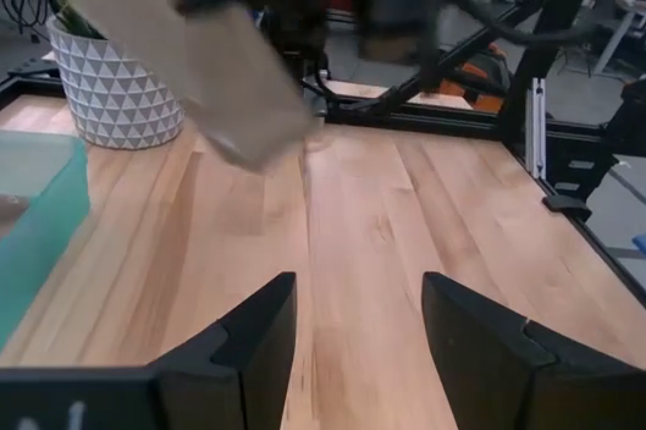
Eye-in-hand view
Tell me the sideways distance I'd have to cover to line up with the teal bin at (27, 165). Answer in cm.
28 centimeters left

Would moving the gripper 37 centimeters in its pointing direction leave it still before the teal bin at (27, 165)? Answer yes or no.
no

